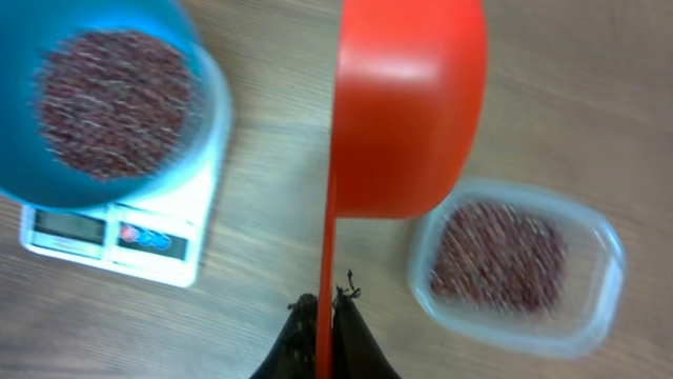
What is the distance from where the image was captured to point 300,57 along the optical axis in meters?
0.320

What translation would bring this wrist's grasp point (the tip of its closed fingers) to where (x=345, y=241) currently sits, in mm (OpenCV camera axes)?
(11, 16, 232)

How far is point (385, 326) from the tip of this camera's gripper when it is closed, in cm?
26.2

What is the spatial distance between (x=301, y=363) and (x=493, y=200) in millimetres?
277

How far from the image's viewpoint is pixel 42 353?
0.319 metres

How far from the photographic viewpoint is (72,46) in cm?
26.4

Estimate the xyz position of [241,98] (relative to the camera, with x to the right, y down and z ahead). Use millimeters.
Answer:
(-86, -84, 319)

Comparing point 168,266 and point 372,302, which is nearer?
point 168,266

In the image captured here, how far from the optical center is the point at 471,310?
0.301 metres

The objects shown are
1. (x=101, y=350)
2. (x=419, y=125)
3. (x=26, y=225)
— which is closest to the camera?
(x=419, y=125)

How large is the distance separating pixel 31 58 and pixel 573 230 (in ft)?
1.621

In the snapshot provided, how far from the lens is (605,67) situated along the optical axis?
0.332 metres

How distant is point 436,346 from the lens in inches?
13.15

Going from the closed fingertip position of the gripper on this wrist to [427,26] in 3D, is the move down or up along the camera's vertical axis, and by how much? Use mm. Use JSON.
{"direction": "up", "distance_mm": 77}

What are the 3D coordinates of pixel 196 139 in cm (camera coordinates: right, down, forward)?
(-11.2, -3.9, 27.7)

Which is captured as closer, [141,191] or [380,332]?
[141,191]

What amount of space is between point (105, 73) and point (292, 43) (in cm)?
15.7

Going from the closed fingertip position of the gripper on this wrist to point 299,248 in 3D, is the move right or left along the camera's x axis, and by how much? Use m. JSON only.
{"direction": "left", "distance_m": 0.033}

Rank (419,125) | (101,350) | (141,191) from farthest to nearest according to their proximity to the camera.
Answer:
(101,350)
(141,191)
(419,125)

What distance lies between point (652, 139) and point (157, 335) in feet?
1.706

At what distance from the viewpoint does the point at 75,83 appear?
259mm

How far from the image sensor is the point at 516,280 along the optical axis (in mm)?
301

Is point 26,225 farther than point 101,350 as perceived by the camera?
No

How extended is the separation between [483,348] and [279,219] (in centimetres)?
23.9

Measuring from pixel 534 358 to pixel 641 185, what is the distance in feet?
0.664

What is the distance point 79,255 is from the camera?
30.2 cm

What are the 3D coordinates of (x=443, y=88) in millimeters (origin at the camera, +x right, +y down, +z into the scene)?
(29, -26, 90)
